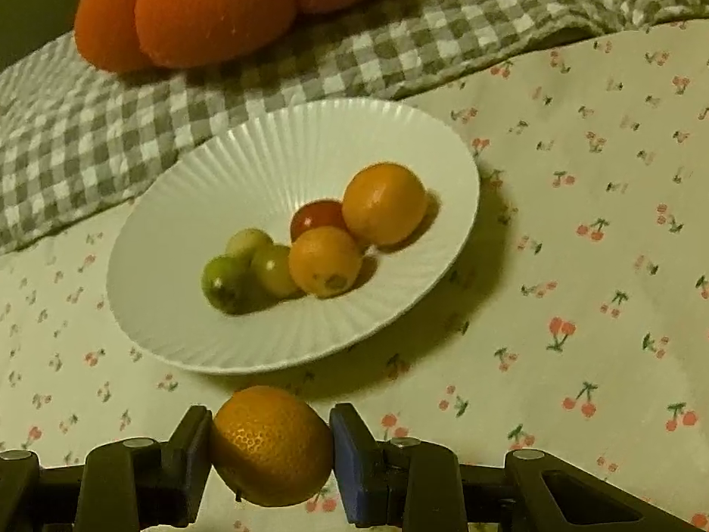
Input: how wide the small orange seen at (x=323, y=259) is in inches? Just the number.
Output: 1.4
Input: Measure the small orange seen at (x=323, y=259) to the red fruit seen at (x=323, y=212), straight line. Answer in inches. Just the number.
Output: 1.5
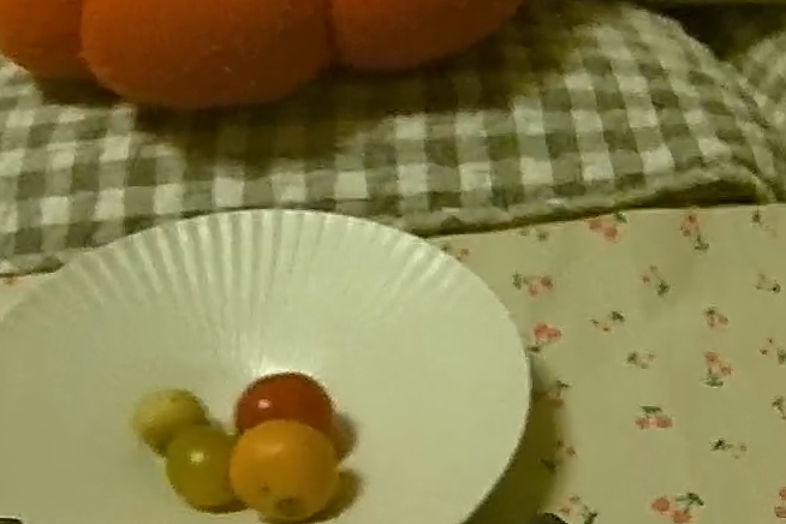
Input: how wide the orange seen at (x=279, y=463) is in inches? Just the number.
Output: 1.4
Input: Measure the white ribbed plate seen at (x=206, y=305) to the green fruit seen at (x=200, y=452), straight line. Answer in inches. Just the number.
Output: 3.6
